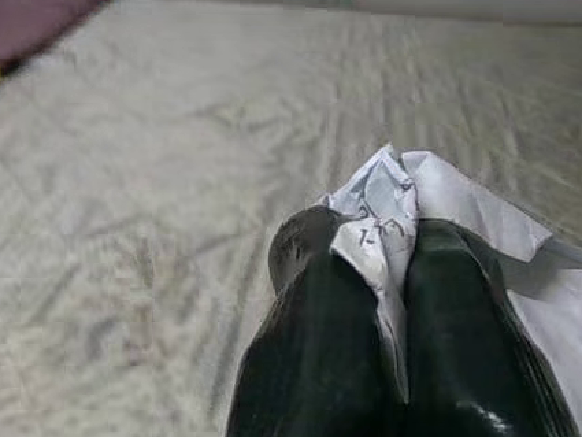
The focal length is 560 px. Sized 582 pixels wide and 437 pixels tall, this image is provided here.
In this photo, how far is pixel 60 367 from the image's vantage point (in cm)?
49.8

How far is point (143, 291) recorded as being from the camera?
1.860 feet

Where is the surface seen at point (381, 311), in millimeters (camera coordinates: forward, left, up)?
(66, -11, -11)

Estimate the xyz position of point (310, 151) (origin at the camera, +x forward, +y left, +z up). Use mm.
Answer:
(771, -27, 92)

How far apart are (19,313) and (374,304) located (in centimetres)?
55.6

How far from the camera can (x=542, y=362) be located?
62 millimetres

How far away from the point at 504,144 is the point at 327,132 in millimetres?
258

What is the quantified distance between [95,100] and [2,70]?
18.9 cm

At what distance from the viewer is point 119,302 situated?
0.557m

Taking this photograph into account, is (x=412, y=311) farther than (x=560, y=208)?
No

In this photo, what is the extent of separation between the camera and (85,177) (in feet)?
2.360

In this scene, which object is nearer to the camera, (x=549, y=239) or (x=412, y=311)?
(x=412, y=311)

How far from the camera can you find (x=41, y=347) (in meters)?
0.515

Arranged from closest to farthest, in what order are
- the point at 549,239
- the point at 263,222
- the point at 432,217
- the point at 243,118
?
the point at 432,217, the point at 549,239, the point at 263,222, the point at 243,118

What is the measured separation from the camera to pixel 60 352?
1.672 feet

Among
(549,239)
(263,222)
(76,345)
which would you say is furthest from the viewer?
(263,222)

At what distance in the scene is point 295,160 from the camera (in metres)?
0.752

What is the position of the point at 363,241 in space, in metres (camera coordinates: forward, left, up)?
(0.076, -0.010, -0.003)

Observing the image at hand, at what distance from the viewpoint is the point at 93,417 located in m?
0.461

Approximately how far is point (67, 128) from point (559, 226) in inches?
26.58

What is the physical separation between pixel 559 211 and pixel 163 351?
49.3cm

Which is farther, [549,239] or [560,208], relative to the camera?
[560,208]

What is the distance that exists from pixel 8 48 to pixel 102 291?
605mm
